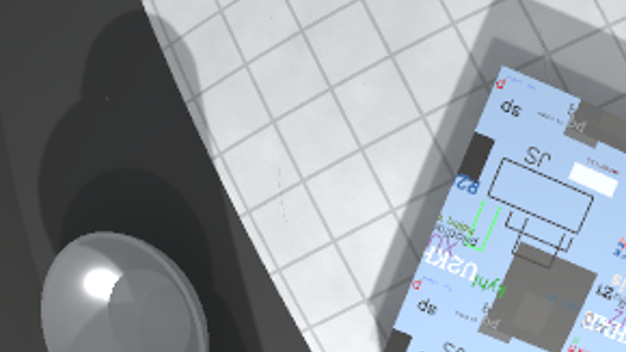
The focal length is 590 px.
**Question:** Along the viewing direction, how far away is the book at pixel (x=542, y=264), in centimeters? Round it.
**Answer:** 27 cm

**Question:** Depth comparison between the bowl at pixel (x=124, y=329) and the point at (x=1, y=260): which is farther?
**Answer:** the point at (x=1, y=260)

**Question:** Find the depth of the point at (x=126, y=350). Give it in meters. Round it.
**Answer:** 0.37 m

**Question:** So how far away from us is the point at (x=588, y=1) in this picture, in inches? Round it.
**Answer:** 11 in

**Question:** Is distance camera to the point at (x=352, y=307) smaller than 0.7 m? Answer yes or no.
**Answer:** yes

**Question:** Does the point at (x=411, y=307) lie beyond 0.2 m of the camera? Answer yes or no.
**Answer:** yes

